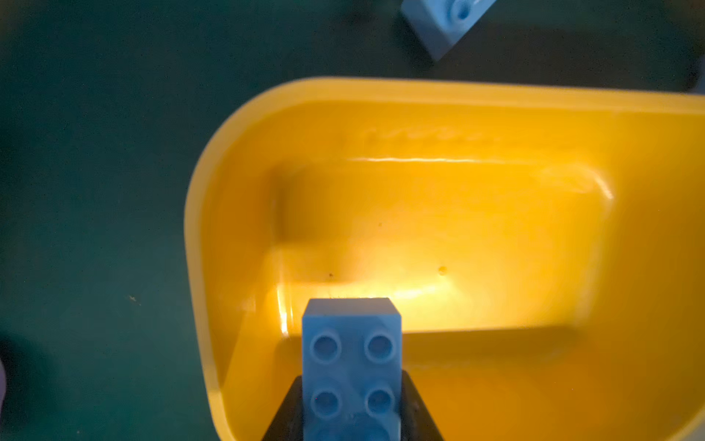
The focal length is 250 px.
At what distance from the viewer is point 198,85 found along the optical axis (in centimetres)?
12.9

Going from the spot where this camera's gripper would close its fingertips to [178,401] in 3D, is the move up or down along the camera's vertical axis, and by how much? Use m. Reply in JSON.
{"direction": "down", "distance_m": 0.055}

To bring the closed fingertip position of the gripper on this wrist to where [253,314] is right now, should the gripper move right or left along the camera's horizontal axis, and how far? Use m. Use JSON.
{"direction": "left", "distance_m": 0.051}

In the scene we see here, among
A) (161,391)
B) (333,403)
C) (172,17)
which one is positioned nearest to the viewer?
(333,403)

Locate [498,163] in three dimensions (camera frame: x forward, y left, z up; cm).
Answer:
(14.7, -9.0, 4.3)

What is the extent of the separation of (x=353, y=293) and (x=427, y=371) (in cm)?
8.0

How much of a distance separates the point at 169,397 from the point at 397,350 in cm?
18.5

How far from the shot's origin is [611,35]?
0.136 meters

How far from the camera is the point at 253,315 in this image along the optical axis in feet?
0.450

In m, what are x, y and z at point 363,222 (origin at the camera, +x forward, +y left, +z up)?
(0.149, -0.010, 0.010)

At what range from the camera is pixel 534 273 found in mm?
168

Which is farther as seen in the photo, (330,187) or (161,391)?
(161,391)

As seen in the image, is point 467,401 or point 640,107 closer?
point 640,107

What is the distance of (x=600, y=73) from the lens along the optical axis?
0.462 feet

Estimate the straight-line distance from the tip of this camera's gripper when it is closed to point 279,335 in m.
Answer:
0.079

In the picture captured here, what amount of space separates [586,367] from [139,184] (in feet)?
0.985

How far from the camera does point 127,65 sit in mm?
124

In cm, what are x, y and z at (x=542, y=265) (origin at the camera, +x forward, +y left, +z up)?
(16.7, -13.2, -1.6)

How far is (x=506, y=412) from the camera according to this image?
16.3 centimetres

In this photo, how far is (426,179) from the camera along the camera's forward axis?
0.479 ft

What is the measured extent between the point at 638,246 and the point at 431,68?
0.155 m

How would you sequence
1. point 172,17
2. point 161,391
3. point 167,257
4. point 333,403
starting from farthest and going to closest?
point 161,391, point 167,257, point 172,17, point 333,403

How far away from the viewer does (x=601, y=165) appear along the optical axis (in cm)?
14.7

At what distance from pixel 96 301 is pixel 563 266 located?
0.303m

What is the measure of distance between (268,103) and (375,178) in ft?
0.264

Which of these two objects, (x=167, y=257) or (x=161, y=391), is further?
(x=161, y=391)

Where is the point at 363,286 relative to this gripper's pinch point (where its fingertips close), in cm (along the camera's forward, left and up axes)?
(6.5, -1.1, 2.4)
